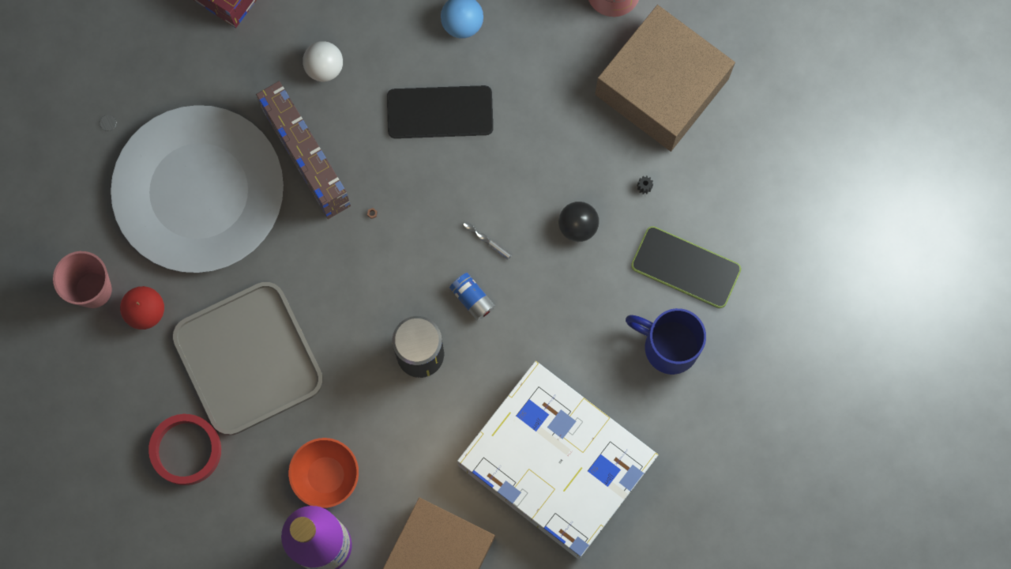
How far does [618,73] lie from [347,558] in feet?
2.50

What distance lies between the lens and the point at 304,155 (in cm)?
266.6

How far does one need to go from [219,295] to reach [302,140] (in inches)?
9.79

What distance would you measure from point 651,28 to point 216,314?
72.4 centimetres

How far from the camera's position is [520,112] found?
2770 mm

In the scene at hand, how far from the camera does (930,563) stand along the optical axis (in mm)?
2648

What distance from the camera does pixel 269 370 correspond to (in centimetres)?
269.2

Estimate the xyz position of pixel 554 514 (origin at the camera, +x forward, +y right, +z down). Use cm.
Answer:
(259.4, 6.6, 30.7)

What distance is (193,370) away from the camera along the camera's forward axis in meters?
2.69

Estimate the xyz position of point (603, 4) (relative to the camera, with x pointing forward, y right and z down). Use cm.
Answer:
(275.3, 13.8, -39.6)

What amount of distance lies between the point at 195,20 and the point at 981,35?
112.9cm

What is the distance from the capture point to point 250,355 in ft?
8.85

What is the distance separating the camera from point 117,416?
2.68 m

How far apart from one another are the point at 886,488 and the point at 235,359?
2.996 feet

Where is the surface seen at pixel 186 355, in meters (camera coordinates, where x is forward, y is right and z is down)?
(2.696, -0.442, 0.098)

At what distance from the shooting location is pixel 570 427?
8.586 ft

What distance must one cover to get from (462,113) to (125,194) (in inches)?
19.15

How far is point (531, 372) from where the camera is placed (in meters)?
2.63
